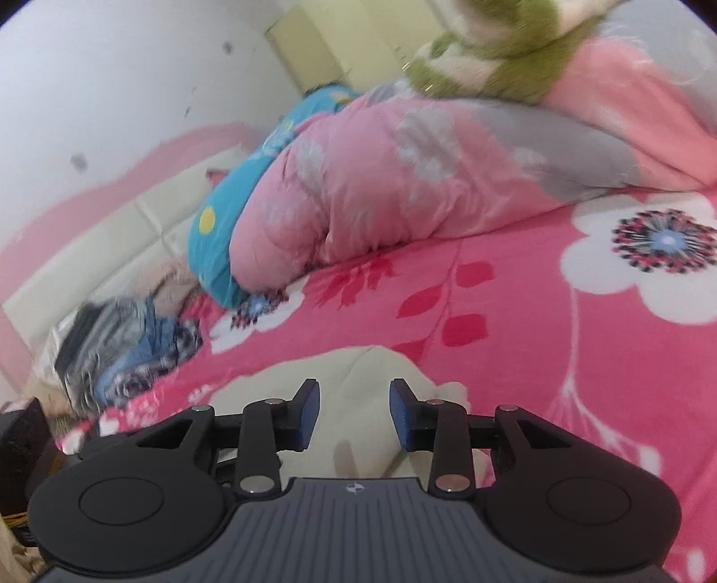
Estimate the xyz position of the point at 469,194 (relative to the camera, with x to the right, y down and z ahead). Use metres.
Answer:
(0.144, -0.141, 0.387)

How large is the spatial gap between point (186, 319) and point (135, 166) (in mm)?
800

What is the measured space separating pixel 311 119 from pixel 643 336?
67.3 centimetres

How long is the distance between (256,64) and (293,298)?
1903 millimetres

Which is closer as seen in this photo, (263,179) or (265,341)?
(265,341)

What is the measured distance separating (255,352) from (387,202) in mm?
273

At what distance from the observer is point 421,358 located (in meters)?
0.295

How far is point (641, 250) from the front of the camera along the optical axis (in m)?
0.236

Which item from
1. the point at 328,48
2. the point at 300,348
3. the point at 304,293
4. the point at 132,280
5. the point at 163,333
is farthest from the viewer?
the point at 328,48

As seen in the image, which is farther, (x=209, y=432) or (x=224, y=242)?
(x=224, y=242)

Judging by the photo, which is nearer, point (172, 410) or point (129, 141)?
point (172, 410)

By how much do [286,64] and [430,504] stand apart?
249.4 cm

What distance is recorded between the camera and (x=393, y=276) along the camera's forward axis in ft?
1.450

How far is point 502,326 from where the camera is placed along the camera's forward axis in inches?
10.80

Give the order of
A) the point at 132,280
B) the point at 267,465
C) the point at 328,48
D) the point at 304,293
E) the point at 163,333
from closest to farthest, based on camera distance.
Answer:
1. the point at 267,465
2. the point at 304,293
3. the point at 163,333
4. the point at 132,280
5. the point at 328,48

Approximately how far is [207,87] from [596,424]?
1928mm

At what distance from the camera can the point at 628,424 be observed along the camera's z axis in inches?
5.45

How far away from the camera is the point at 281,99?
1755 mm

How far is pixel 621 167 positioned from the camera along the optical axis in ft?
0.869

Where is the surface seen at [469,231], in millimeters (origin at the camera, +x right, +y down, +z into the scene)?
(149, -99, 410)

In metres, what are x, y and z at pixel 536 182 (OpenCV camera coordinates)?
(0.210, -0.145, 0.329)

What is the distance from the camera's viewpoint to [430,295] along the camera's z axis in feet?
1.212

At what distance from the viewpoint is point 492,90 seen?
1.018ft
